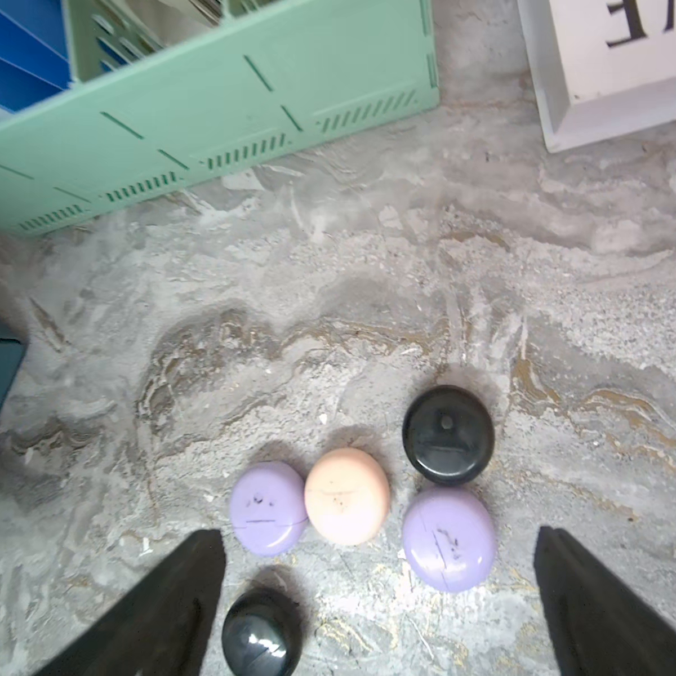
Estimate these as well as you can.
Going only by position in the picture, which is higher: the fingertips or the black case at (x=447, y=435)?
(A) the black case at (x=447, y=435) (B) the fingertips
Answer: A
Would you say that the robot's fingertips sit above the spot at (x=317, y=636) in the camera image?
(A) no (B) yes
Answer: B
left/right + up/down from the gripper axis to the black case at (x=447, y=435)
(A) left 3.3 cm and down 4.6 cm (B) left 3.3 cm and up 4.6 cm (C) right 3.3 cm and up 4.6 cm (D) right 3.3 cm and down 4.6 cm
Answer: D
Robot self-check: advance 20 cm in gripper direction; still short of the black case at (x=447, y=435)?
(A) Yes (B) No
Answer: B
